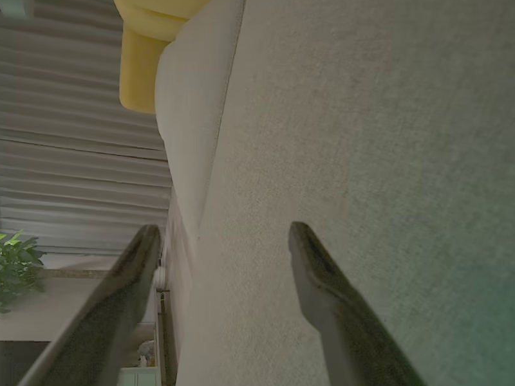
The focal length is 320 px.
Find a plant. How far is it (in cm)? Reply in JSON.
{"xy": [6, 265], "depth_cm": 305.8}
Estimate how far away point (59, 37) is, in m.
3.140
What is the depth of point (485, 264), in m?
0.092
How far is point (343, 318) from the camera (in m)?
0.069
